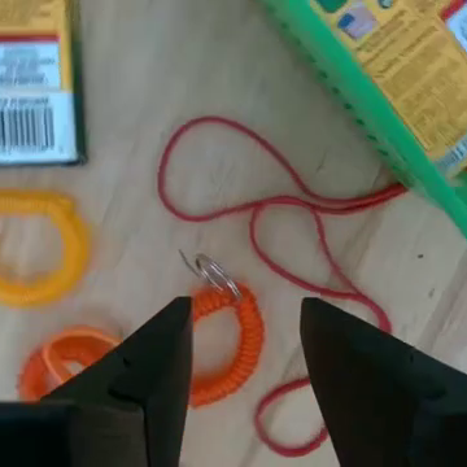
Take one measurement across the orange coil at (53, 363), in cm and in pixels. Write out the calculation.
Actual size ~ 4.2 cm
Edges: (18, 387), (101, 332)
Apparent size = sqrt((101 - 18)**2 + (387 - 332)**2) = 100 px
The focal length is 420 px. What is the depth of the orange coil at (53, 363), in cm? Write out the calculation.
Distance from the camera = focal length * actual size / apparent size = 420 * 4.2 / 100 = 17.6 cm
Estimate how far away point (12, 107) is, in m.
0.147
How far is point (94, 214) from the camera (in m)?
0.167
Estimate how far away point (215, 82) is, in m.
0.157
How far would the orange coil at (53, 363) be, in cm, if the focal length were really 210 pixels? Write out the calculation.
Distance from the camera = focal length * actual size / apparent size = 210 * 4.2 / 100 = 8.8 cm
